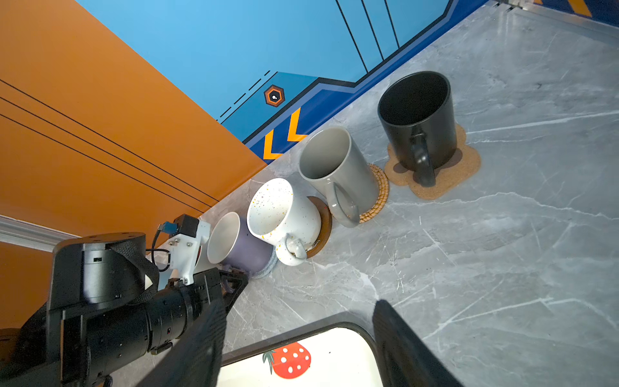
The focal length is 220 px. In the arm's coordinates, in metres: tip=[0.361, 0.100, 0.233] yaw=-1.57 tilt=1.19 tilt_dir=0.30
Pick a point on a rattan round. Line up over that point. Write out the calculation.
Rattan round: at (383, 191)
Spot straight below the gripper: (416, 336)
Offset right in the image ≈ 0.004 m
Offset up in the image ≈ 0.179 m
Image right, in the arm's axes = (cos(yaw), sin(yaw)) = (cos(-1.57), sin(-1.57)) = (0.001, -1.000)
Image up, in the arm's axes = (-sin(yaw), cos(yaw)) = (1.000, 0.001)
Move = offset right × image right + offset up × image up = 0.004 × (0.001, -1.000) + 0.179 × (1.000, 0.001) = (0.179, -0.004) m
Target = tip + move = (0.361, 0.100) + (0.179, -0.004) = (0.540, 0.096) m
Length of the move = √(0.179² + (-0.004)²) = 0.179 m
Lined up to begin with (within 0.02 m)? 0.179 ≥ 0.02, so no
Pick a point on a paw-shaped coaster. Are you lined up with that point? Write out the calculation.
Paw-shaped coaster: at (465, 168)
Spot straight below the gripper: (416, 336)
Offset right in the image ≈ 0.111 m
Offset up in the image ≈ 0.169 m
Image right, in the arm's axes = (cos(yaw), sin(yaw)) = (cos(-1.57), sin(-1.57)) = (0.001, -1.000)
Image up, in the arm's axes = (-sin(yaw), cos(yaw)) = (1.000, 0.001)
Move = offset right × image right + offset up × image up = 0.111 × (0.001, -1.000) + 0.169 × (1.000, 0.001) = (0.169, -0.111) m
Target = tip + move = (0.361, 0.100) + (0.169, -0.111) = (0.530, -0.011) m
Length of the move = √(0.169² + (-0.111)²) = 0.202 m
Lined up (within 0.02 m)? 0.202 ≥ 0.02, so no
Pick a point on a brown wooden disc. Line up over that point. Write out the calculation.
Brown wooden disc: at (324, 218)
Spot straight below the gripper: (416, 336)
Offset right in the image ≈ -0.099 m
Offset up in the image ≈ 0.164 m
Image right, in the arm's axes = (cos(yaw), sin(yaw)) = (cos(-1.57), sin(-1.57)) = (0.001, -1.000)
Image up, in the arm's axes = (-sin(yaw), cos(yaw)) = (1.000, 0.001)
Move = offset right × image right + offset up × image up = -0.099 × (0.001, -1.000) + 0.164 × (1.000, 0.001) = (0.164, 0.099) m
Target = tip + move = (0.361, 0.100) + (0.164, 0.099) = (0.525, 0.199) m
Length of the move = √(0.164² + 0.099²) = 0.192 m
Lined up to begin with (within 0.02 m)? 0.192 ≥ 0.02, so no
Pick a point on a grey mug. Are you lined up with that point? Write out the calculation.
Grey mug: at (337, 174)
Spot straight below the gripper: (416, 336)
Offset right in the image ≈ -0.021 m
Offset up in the image ≈ 0.151 m
Image right, in the arm's axes = (cos(yaw), sin(yaw)) = (cos(-1.57), sin(-1.57)) = (0.001, -1.000)
Image up, in the arm's axes = (-sin(yaw), cos(yaw)) = (1.000, 0.001)
Move = offset right × image right + offset up × image up = -0.021 × (0.001, -1.000) + 0.151 × (1.000, 0.001) = (0.151, 0.021) m
Target = tip + move = (0.361, 0.100) + (0.151, 0.021) = (0.512, 0.121) m
Length of the move = √(0.151² + 0.021²) = 0.152 m
Lined up (within 0.02 m)? 0.152 ≥ 0.02, so no
